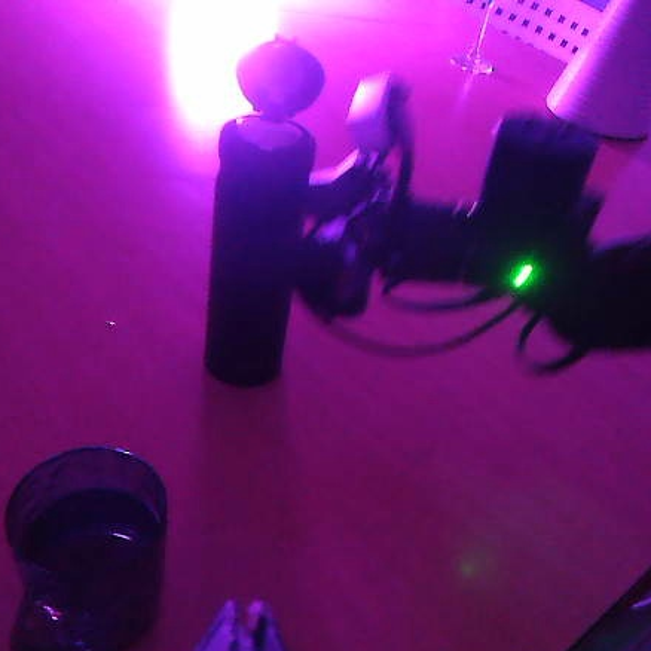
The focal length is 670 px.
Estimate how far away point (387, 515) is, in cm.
48.2
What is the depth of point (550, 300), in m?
0.458
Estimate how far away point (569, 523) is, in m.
0.499
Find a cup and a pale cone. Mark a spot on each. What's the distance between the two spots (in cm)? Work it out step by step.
Cup: pixel (89, 543), depth ≈ 40.4 cm
Pale cone: pixel (616, 67), depth ≈ 99.4 cm
Gap across the image ≈ 79.1 cm
Depth gap = 99.4 − 40.4 = 59.0 cm
Distance = √(gap across the image² + depth gap²) = √(79.1² + 59.0²) = 98.7 cm
